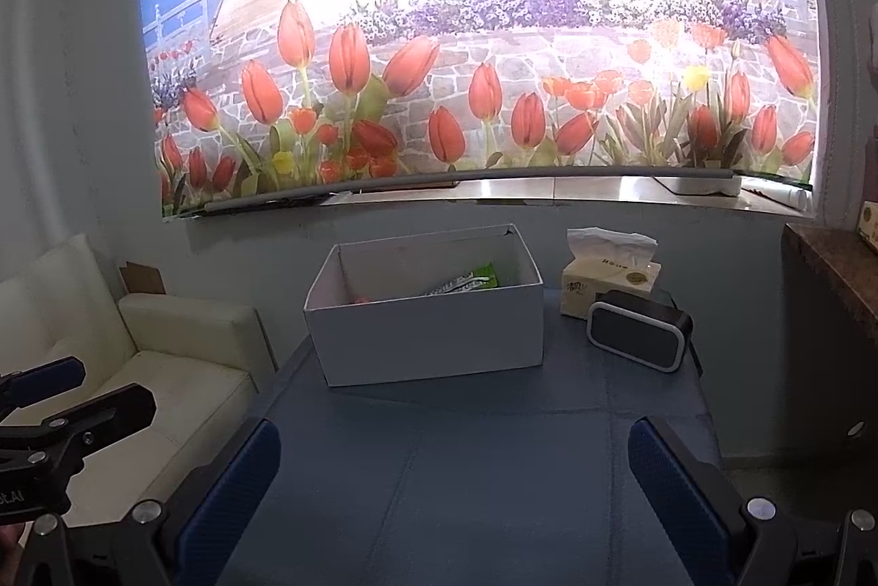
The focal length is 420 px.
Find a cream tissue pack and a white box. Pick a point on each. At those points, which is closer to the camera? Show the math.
Cream tissue pack: at (608, 259), depth ≈ 57.7 cm
White box: at (398, 337), depth ≈ 49.7 cm
Comparison: 49.7 < 57.7
Closer: white box
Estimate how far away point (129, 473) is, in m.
0.673
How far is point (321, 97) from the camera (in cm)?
68.7
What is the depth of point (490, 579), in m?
0.296
